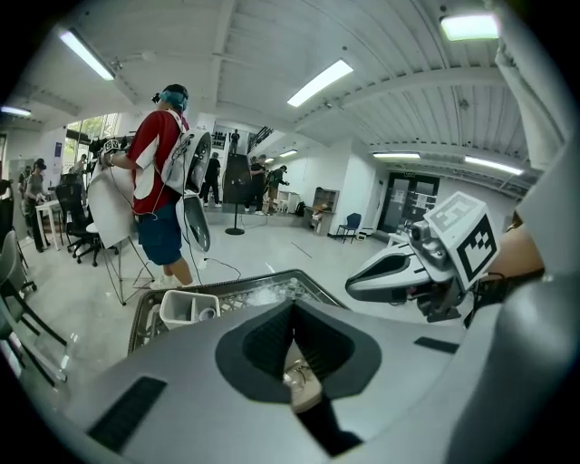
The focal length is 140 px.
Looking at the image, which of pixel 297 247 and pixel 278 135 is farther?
pixel 278 135

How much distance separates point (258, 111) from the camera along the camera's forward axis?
8.326 feet

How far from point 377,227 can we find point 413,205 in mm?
1523

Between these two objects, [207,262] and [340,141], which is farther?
[340,141]

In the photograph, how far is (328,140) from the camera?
3450 millimetres

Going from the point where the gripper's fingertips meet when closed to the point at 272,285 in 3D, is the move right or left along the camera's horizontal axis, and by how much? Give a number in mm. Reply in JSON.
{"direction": "left", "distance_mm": 71}

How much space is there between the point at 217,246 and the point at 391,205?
5.482 m

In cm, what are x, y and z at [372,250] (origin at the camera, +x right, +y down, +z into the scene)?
(206.6, 45.9, 307.5)

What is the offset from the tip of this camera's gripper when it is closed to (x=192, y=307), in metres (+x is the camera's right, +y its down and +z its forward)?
(-0.230, 0.122, 0.144)

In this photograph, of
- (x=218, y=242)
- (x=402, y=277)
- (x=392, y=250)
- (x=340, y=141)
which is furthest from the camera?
(x=340, y=141)

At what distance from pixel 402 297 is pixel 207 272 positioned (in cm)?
170.6

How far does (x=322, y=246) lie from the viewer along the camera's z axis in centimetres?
283.0

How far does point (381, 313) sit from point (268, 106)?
4.014 m

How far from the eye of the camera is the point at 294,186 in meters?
4.995

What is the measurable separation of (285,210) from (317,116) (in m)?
3.029

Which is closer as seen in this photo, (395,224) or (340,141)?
(340,141)

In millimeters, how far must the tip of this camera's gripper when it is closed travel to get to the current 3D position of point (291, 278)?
475

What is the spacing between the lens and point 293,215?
426.7cm

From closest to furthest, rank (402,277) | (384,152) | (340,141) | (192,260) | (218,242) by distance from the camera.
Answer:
1. (402,277)
2. (192,260)
3. (218,242)
4. (384,152)
5. (340,141)

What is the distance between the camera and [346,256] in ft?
8.450

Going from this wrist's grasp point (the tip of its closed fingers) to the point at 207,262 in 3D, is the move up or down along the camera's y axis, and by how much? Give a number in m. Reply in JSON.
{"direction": "down", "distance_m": 0.335}

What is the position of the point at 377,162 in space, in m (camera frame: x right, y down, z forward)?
(2.804, -2.205, 3.609)

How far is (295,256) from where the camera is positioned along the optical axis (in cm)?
222.0

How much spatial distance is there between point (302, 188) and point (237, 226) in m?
2.623

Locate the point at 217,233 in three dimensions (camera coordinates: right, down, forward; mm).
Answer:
(-1434, 24, 2550)

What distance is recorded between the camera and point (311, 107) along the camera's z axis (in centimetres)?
213.5

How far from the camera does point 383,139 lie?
2542mm
